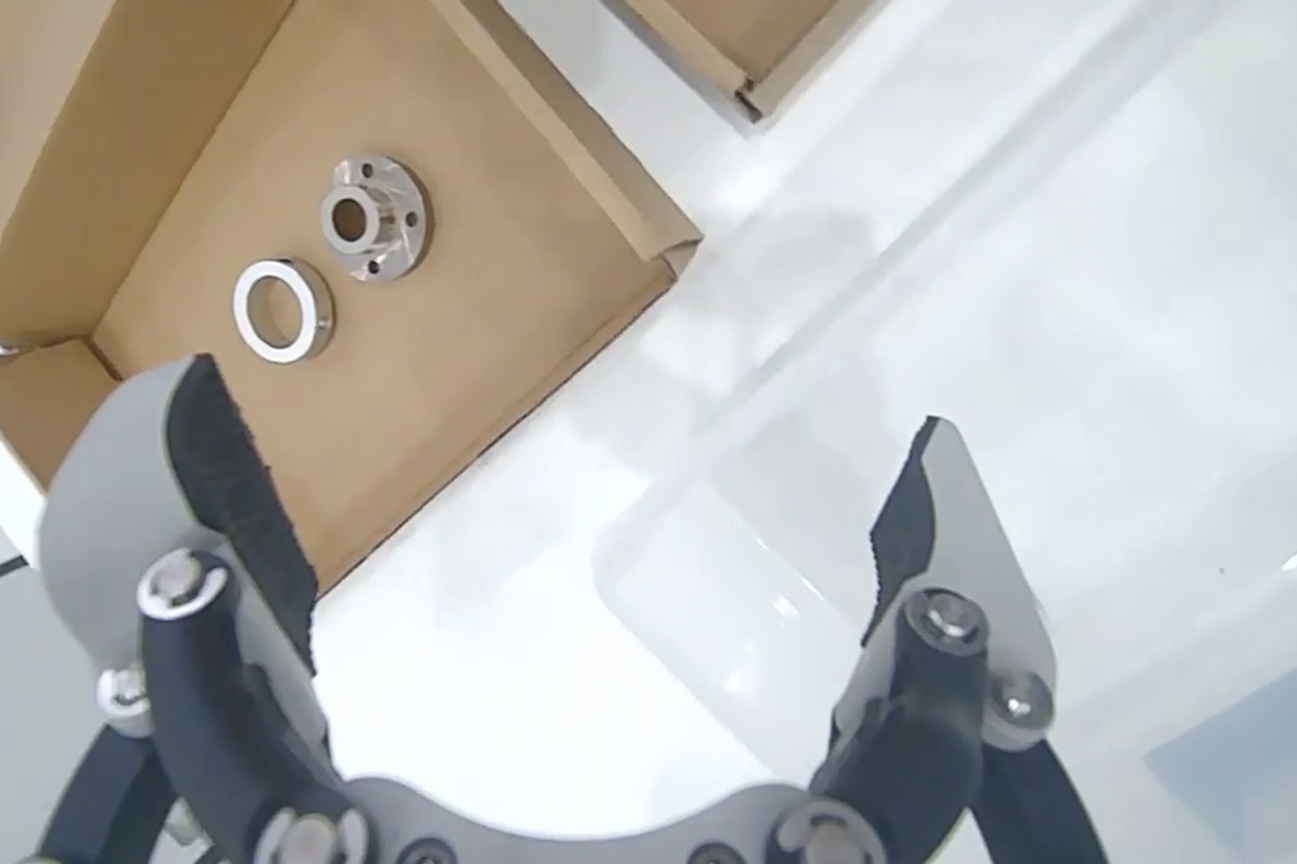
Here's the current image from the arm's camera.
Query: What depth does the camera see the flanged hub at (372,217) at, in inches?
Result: 11.4 in
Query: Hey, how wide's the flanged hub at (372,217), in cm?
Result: 4.8 cm
